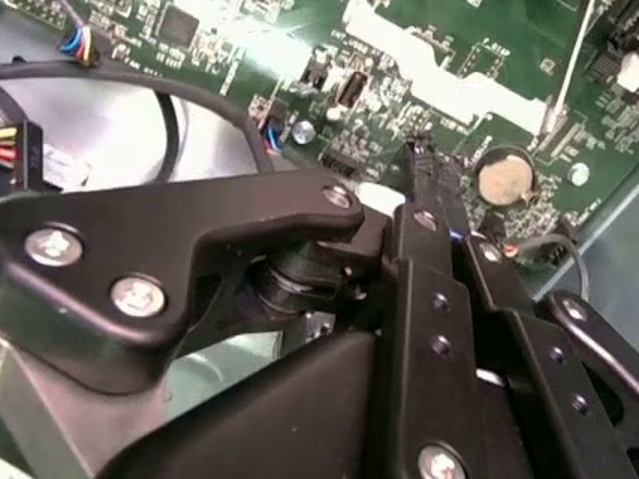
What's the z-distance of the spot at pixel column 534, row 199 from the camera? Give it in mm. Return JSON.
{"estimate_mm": 213}

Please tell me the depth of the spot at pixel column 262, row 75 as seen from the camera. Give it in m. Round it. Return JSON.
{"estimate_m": 0.20}

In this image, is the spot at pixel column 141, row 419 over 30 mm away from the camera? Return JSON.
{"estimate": true}

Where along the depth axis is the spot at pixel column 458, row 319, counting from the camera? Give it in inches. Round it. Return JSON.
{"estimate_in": 4}

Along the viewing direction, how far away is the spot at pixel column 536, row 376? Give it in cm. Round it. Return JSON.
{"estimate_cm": 9}

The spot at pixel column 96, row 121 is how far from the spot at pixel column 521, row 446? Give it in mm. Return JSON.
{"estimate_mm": 201}

